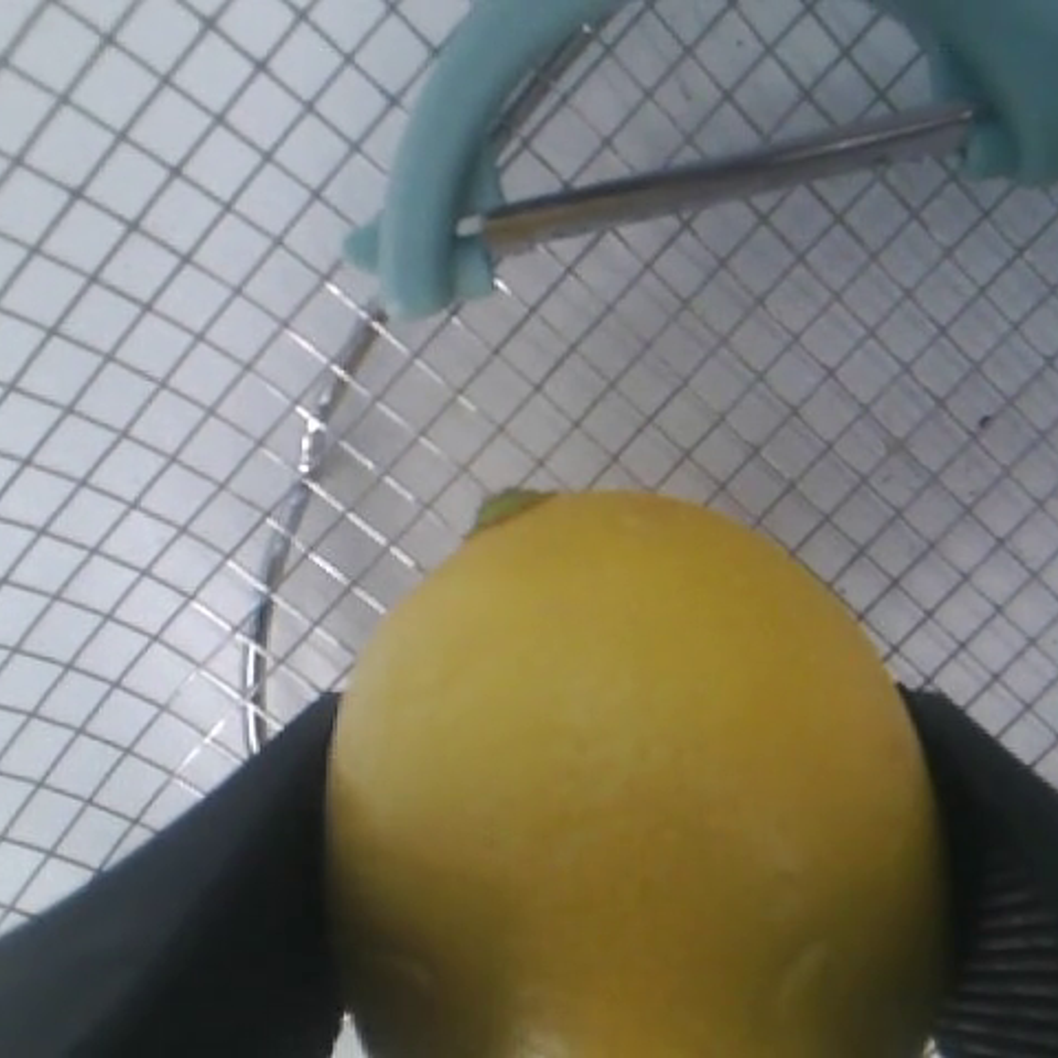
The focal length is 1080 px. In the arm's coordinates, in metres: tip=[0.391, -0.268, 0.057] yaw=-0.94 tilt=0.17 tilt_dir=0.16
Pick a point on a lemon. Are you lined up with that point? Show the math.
Lemon: pixel (631, 772)
Where the gripper would land: (632, 768)
Error right in the picture ~ -0.003 m
Error up in the picture ~ 0.017 m
Picture right, in the arm's axes = (cos(yaw), sin(yaw)) = (cos(-0.94), sin(-0.94)) = (0.590, -0.808)
Picture up, in the arm's axes = (-sin(yaw), cos(yaw)) = (0.808, 0.590)
Move = error right * picture right + error up * picture up = -0.003 * (0.590, -0.808) + 0.017 * (0.808, 0.590) = (0.012, 0.012) m
Target = tip + move = (0.391, -0.268) + (0.012, 0.012) = (0.403, -0.256) m
Distance to move = sqrt(0.012**2 + 0.012**2) = 0.017 m
Lined up (within 0.02 m)? 0.017 < 0.02, so yes
